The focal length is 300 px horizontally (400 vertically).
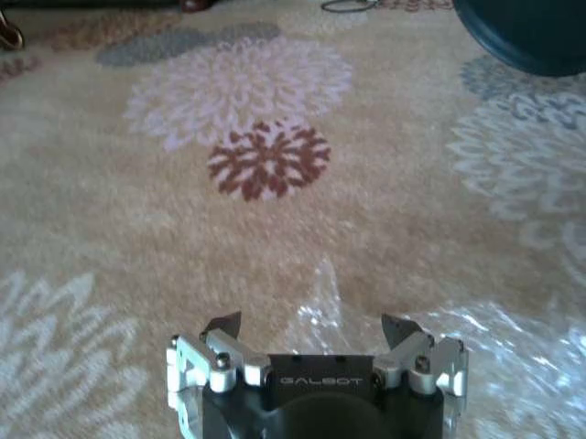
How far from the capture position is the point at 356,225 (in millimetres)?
414

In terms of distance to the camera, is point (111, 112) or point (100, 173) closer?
point (100, 173)

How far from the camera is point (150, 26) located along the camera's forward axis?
1.22 m

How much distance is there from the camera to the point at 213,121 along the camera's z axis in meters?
0.64

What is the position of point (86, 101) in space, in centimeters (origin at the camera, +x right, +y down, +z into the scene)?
(-54.1, -23.4, 76.2)

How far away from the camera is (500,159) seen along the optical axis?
0.48 m

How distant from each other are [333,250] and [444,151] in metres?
0.27

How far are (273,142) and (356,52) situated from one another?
0.44 m

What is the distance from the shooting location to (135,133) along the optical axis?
63.3 centimetres

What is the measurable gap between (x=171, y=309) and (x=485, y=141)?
539 mm

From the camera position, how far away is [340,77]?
0.74m

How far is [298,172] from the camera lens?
1.649ft

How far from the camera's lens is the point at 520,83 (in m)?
0.65

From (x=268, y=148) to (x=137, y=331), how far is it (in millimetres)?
323

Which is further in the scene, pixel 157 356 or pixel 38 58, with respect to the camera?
pixel 38 58

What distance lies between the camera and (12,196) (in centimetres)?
51.6

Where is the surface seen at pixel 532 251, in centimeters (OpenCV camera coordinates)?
(28.9, 2.6, 36.3)

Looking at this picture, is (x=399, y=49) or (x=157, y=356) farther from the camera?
(x=399, y=49)

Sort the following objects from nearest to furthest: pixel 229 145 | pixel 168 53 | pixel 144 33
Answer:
pixel 229 145
pixel 168 53
pixel 144 33

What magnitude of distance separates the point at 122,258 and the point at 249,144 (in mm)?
268

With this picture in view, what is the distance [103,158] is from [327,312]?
19.87 inches

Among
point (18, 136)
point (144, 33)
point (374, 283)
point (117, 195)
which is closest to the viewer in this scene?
point (374, 283)

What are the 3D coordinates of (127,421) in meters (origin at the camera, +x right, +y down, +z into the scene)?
(-0.158, 0.140, 0.276)
